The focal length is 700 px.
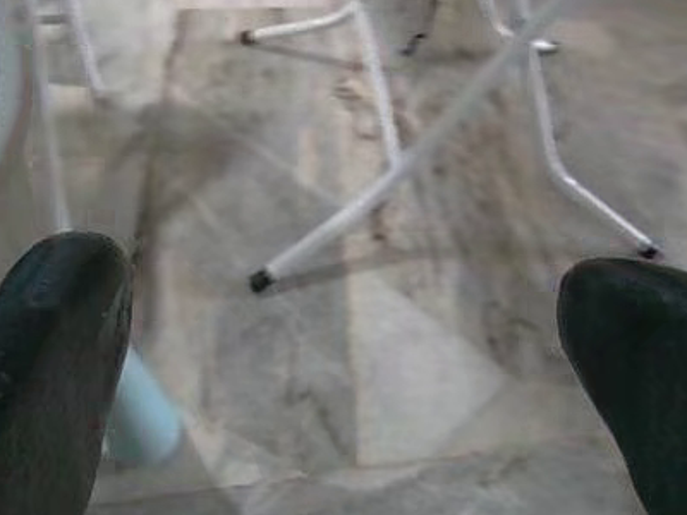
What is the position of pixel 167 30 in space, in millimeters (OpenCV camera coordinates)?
(-336, -434, 1302)

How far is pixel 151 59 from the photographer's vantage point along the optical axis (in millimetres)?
1248

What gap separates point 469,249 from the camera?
105.2 cm

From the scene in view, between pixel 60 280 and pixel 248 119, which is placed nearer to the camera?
pixel 60 280

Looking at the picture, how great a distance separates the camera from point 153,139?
1.131 metres

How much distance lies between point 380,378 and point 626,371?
2.751 feet

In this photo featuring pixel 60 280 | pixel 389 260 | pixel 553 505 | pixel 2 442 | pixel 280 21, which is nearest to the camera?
pixel 2 442

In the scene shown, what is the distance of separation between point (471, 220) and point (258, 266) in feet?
1.109

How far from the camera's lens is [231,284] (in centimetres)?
97.8

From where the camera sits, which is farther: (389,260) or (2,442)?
(389,260)

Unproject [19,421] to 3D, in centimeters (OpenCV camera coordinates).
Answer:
(-2.9, 1.5, 6.2)

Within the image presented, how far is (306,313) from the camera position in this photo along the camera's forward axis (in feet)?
3.151

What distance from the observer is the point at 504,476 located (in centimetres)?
85.9

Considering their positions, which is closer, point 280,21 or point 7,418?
point 7,418

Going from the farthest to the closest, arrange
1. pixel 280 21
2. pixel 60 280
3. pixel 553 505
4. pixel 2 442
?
pixel 280 21
pixel 553 505
pixel 60 280
pixel 2 442

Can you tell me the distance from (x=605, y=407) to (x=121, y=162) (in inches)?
42.65

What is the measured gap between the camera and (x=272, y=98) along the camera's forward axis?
121.4 centimetres

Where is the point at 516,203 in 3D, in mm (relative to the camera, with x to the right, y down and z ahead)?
(272, -87, 1118)

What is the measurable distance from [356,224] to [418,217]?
0.098 m

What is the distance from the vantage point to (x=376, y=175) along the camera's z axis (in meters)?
1.126

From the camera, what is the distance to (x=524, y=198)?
112.4 centimetres

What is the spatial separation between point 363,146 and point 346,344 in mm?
376

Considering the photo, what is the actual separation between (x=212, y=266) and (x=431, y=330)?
0.321m
